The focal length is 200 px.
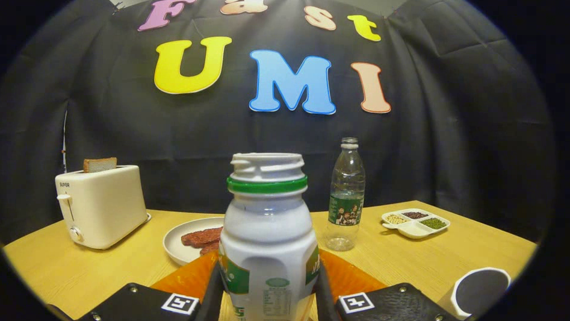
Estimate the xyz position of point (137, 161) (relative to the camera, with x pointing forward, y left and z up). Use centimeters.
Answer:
(52.1, 48.4, 0.7)

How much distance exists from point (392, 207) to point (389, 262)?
33.2 cm

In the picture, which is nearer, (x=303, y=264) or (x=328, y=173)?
(x=303, y=264)

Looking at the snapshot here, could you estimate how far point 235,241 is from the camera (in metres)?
0.088

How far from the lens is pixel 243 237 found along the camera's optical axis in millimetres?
85

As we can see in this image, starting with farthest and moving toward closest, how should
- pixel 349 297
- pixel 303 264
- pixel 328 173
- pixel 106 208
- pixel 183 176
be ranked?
pixel 328 173, pixel 183 176, pixel 106 208, pixel 303 264, pixel 349 297

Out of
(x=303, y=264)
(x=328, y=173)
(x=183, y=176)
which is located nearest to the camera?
(x=303, y=264)

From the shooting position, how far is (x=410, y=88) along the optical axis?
74.0 centimetres

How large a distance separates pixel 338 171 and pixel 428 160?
72.0 cm

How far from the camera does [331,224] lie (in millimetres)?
315

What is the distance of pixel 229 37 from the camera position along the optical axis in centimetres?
60.6

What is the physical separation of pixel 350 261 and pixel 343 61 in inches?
31.99

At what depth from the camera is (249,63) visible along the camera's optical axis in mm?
621

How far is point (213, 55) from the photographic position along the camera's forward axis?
0.590m

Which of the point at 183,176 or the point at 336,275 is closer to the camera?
the point at 336,275

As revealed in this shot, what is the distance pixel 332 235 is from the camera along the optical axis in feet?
1.029

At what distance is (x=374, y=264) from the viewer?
0.818 ft

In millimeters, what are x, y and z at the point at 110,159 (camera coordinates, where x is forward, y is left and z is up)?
(295, 365, 10)

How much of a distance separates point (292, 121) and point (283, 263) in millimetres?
609

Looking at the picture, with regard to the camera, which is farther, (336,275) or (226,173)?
(226,173)

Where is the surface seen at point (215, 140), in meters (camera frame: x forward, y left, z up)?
(0.590, 0.215, 0.074)

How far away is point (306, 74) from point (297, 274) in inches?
28.97

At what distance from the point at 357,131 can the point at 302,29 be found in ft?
1.842
